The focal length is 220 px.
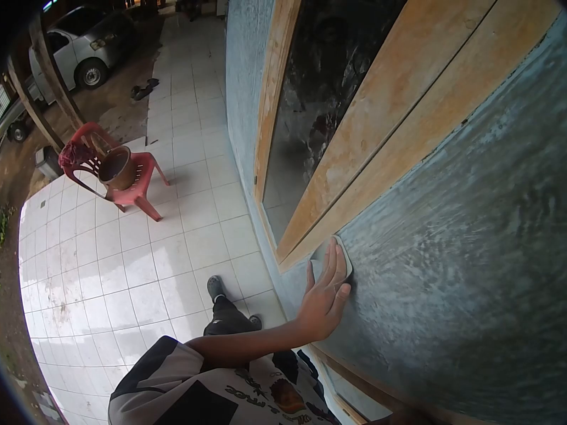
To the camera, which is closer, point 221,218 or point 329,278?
point 329,278

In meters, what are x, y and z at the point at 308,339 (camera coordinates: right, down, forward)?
(0.039, 0.218, 0.329)

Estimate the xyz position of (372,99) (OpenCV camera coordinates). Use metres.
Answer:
(0.096, -0.127, 0.205)

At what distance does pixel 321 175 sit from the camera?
38.0cm

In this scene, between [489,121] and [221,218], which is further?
[221,218]

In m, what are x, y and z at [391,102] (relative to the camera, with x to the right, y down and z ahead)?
(0.106, -0.113, 0.180)

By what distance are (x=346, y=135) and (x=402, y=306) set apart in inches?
9.55

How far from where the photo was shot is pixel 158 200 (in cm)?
162.7

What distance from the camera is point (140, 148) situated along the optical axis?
5.455 feet

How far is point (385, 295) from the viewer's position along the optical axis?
0.891 feet

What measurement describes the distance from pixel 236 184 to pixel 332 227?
150.4 cm

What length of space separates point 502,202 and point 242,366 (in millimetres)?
452

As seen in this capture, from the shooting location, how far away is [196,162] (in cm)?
181.0

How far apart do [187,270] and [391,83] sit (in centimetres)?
165.2

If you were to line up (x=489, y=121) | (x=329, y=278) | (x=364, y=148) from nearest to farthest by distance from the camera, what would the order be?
(x=489, y=121) → (x=364, y=148) → (x=329, y=278)

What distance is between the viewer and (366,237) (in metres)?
0.294

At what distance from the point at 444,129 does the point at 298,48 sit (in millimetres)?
332

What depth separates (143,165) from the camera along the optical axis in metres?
1.240

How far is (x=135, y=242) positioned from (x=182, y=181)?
0.669 meters

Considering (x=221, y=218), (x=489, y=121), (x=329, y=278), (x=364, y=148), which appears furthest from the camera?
(x=221, y=218)

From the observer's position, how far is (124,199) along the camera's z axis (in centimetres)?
121.6

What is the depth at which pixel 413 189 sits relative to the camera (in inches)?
7.45
